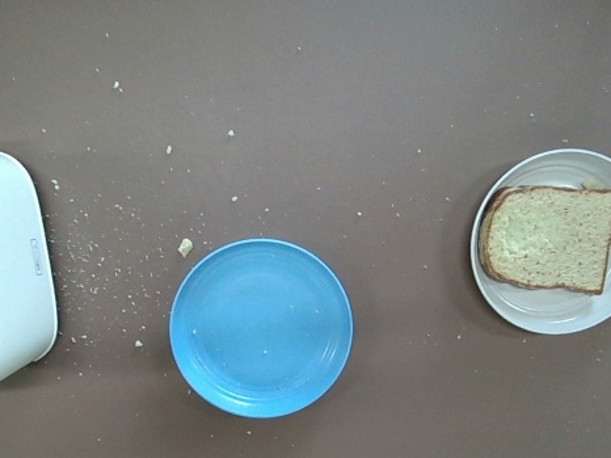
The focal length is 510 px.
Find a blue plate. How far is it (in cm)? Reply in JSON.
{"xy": [261, 326], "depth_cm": 56.9}
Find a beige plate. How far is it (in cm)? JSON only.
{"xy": [565, 315], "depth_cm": 56.4}
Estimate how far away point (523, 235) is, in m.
0.540
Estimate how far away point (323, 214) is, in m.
0.558
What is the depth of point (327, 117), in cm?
54.3
